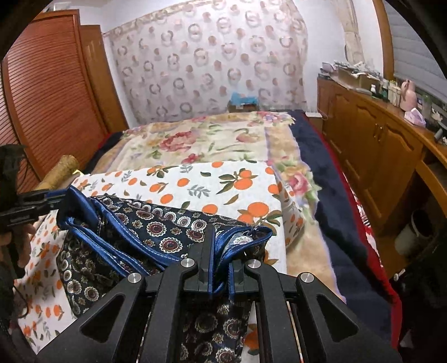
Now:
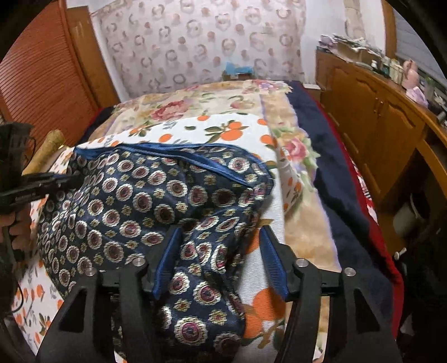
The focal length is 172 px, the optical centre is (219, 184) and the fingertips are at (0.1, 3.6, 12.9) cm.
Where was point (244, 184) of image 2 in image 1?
[253, 243]
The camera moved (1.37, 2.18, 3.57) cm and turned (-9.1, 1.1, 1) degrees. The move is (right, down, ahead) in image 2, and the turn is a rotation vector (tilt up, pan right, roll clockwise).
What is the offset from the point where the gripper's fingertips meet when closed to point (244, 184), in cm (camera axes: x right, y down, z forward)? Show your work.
Same point in image 1: (253, 243)
Lens distortion: too large to triangulate
Estimated depth ~ 12.9 cm
Right of the camera = (x - centre x) * depth / focal length = (244 - 219) * 12.9 / 172 = 1.9 cm
Down from the camera = (y - centre y) * depth / focal length = (184 - 184) * 12.9 / 172 = 0.0 cm
From the fingertips = (right, down, depth) - fingertips = (1.9, 0.0, 12.9) - (0.1, 3.6, 12.9) = (1.8, -3.6, 0.0) cm
Would closing now pinch that exact spot? no
